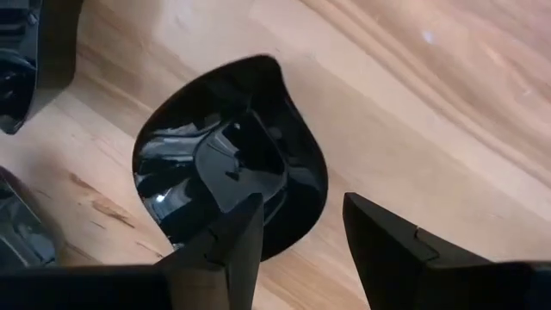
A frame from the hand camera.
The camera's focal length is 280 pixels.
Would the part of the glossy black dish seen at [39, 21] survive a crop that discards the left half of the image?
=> no
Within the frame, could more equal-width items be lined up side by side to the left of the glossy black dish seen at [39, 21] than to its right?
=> no
